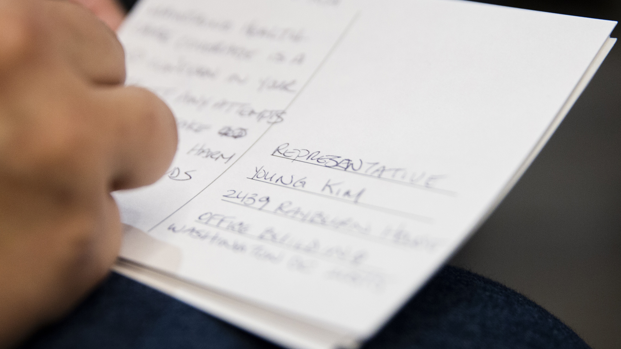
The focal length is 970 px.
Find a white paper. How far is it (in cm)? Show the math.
Pixel: (335, 138)
Opposite edges: (120, 210), (609, 43)
Span in the image = sqrt((609 - 120)**2 + (210 - 43)**2) = 517 px
Real span ~ 12.3 cm
Distance from the camera = focal length * real span / span in the image = 970 * 12.3 / 517 = 23.1 cm
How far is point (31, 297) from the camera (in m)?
0.194
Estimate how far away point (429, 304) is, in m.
0.209
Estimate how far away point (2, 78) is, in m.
0.192
